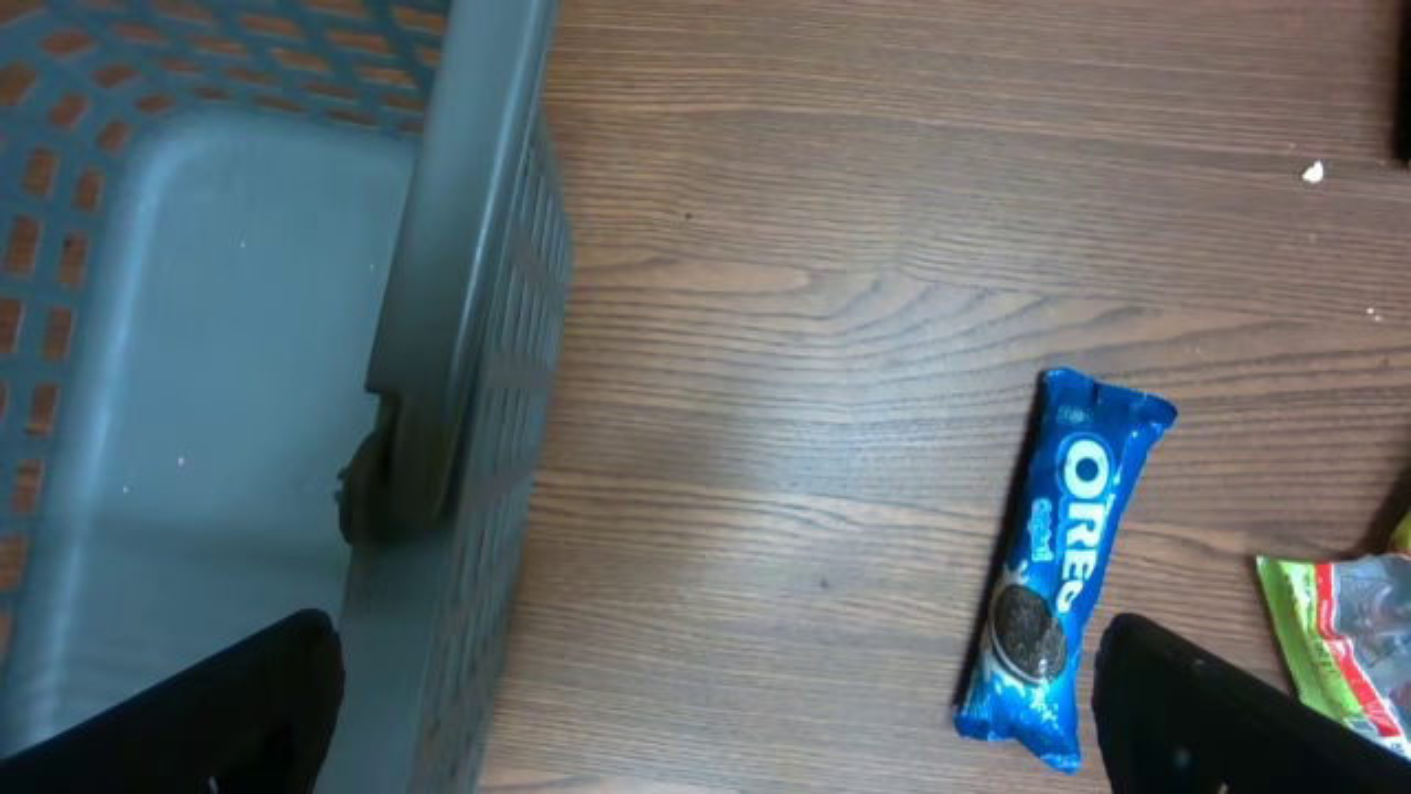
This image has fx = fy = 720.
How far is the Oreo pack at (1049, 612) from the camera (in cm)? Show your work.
True span ≈ 18.7 cm
Opposite edges: (1015, 736), (1113, 386)
Span in the image = √((1113 − 1015)² + (736 − 386)²) = 363 px
Depth = focal length × true span / span in the image = 720 × 18.7 / 363 = 37.1 cm
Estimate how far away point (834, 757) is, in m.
0.387
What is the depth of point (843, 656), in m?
0.388
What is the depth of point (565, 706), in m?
0.383
